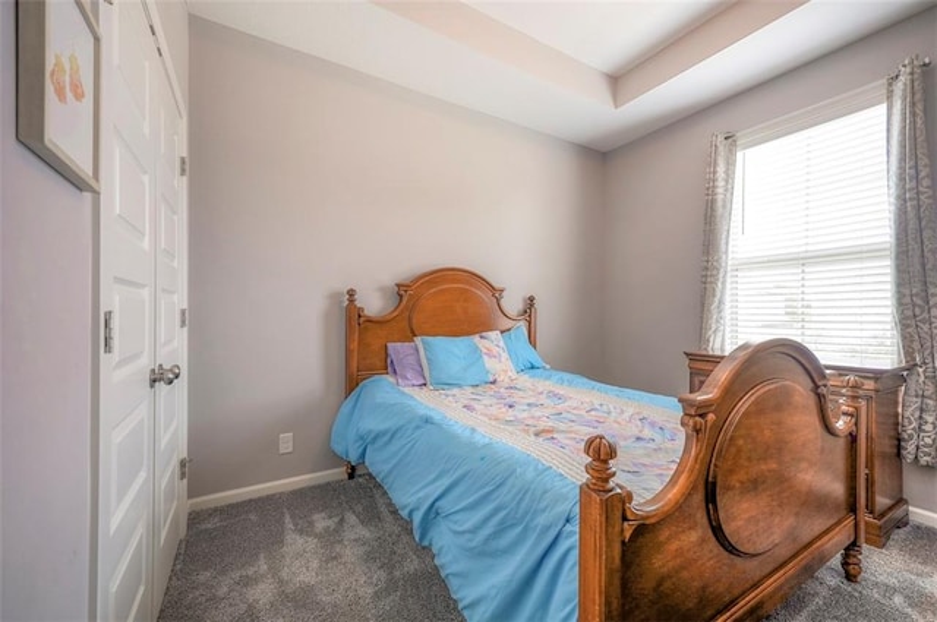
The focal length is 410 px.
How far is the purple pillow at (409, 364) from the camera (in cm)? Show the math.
Endpoints: (406, 342), (406, 387)
True span ≈ 29.5 cm
Span in the image = 387 - 342 = 45 px
Distance from the camera = focal length · true span / span in the image = 410 · 29.5 / 45 = 268.8 cm
